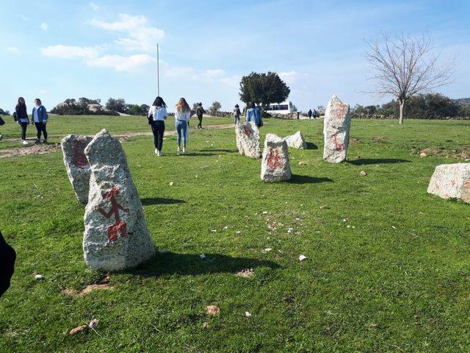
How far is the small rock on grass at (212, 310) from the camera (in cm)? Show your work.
Endpoints: (206, 310), (220, 310)
Real span ≈ 17.9 cm
Span in pixels = 220 - 206 = 14 px
Focal length ≈ 360 px
Depth = focal length × real span / span in pixels = 360 × 17.9 / 14 = 460.3 cm
